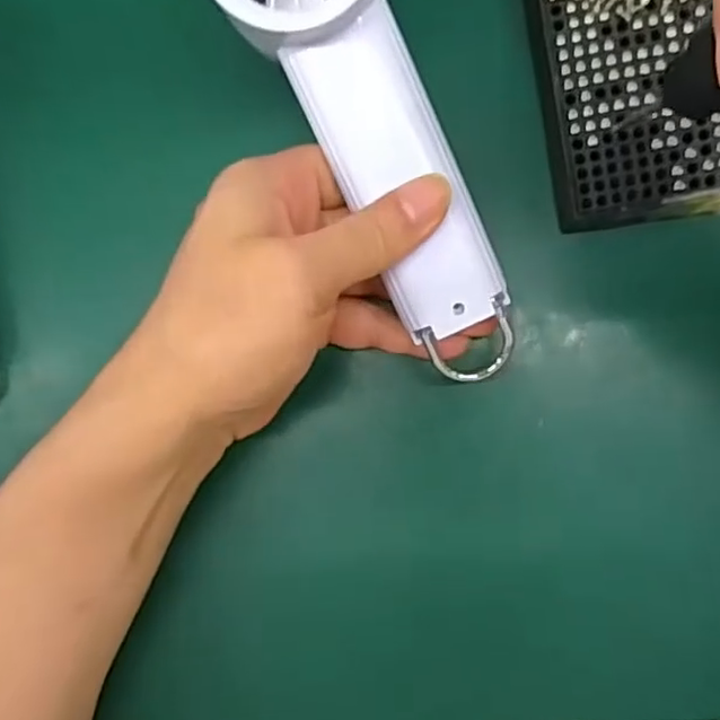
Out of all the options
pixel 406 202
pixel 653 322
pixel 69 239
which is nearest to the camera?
pixel 406 202

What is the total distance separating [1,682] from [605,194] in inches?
11.42

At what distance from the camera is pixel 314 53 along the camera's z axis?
23.2cm

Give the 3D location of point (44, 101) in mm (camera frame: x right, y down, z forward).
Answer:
(-156, -127, 338)

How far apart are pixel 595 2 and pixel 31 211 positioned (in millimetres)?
270

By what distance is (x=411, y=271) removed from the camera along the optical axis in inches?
9.83

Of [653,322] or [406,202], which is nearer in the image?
[406,202]

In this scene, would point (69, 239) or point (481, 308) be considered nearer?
point (481, 308)

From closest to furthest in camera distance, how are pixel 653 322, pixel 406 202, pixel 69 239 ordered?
pixel 406 202, pixel 69 239, pixel 653 322

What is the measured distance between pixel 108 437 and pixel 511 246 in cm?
31.2

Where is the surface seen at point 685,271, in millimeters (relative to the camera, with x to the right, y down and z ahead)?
(196, -53, 417)

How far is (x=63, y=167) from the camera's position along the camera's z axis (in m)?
0.346

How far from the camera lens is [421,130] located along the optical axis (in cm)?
23.9

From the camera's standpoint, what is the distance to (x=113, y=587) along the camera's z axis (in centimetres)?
24.9

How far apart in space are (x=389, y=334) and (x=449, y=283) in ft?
0.144

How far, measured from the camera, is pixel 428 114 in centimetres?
24.2

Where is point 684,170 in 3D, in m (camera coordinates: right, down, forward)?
(0.128, -0.075, 0.276)

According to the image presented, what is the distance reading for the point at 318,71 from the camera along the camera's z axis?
0.771ft

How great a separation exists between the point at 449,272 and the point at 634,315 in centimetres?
23.3

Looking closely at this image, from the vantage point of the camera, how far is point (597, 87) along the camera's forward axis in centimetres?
27.8

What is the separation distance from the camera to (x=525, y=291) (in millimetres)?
457

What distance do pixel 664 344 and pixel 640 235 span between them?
0.226ft
